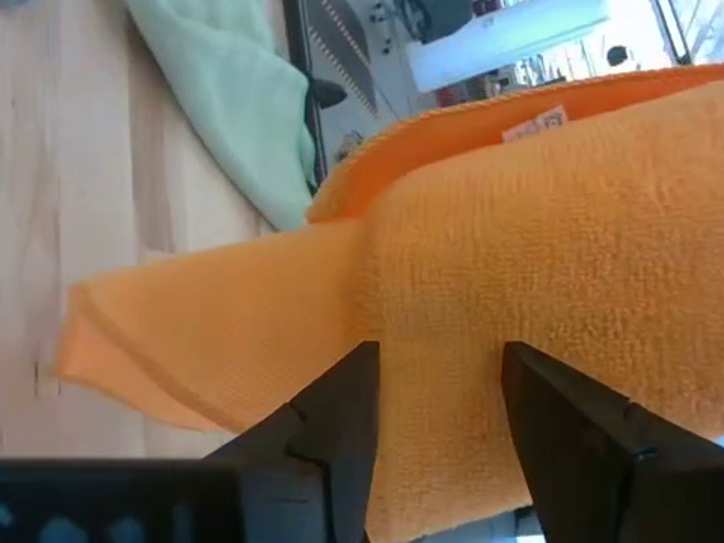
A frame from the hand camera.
Query: how far away is the spot at pixel 460,400 from the camera in this shot
a. 1.3 centimeters
b. 2.6 centimeters
c. 10.5 centimeters
d. 5.2 centimeters
Result: c
Query: Of the spot at pixel 451,305 and the spot at pixel 721,38, which one is farther from the camera?
a. the spot at pixel 721,38
b. the spot at pixel 451,305
Result: a
Query: Now determine: the spot at pixel 705,285 or the spot at pixel 239,404, which is farther from the camera?
a. the spot at pixel 239,404
b. the spot at pixel 705,285
Result: a
Query: When you look at this picture and think about how far things are from the camera, which would you say is nearer, the spot at pixel 475,325 or the spot at pixel 202,309?
a. the spot at pixel 202,309
b. the spot at pixel 475,325
Result: b
